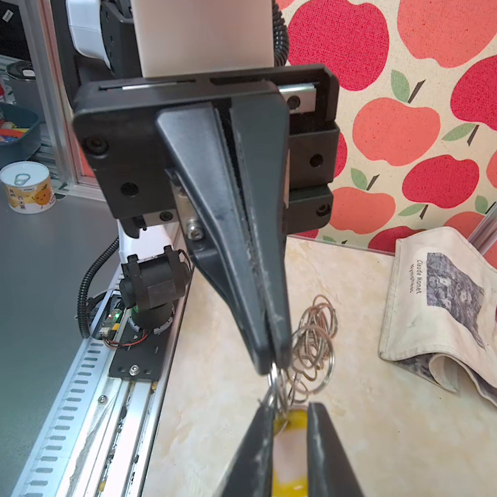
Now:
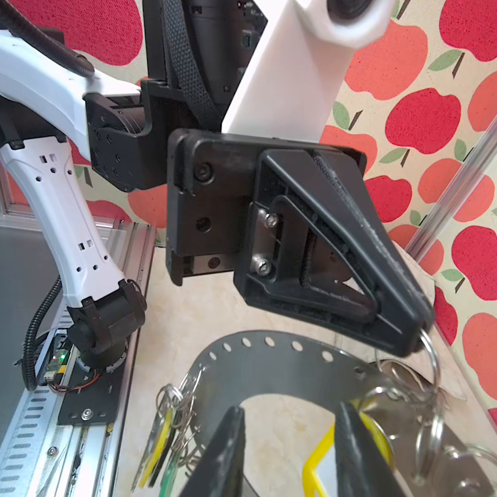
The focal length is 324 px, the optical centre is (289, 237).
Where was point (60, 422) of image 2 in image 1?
[111, 374]
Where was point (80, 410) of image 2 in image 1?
[128, 366]
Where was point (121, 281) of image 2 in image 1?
[166, 247]
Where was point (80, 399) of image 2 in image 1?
[129, 355]
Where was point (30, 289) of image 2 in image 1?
[92, 252]
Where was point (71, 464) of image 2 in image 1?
[118, 414]
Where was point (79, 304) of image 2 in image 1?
[125, 261]
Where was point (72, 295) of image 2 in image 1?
[122, 252]
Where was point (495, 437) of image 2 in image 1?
out of view
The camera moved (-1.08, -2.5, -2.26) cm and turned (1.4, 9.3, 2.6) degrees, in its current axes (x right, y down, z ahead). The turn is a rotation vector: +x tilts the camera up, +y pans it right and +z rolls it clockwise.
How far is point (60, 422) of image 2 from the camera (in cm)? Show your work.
Match in image 1: (111, 374)
Lens distortion: small, but non-square pixels can throw off triangulation
Estimated depth: about 43.2 cm
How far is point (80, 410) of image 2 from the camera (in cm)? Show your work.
Match in image 1: (128, 366)
Lens distortion: small, but non-square pixels can throw off triangulation
Estimated depth: about 44.8 cm
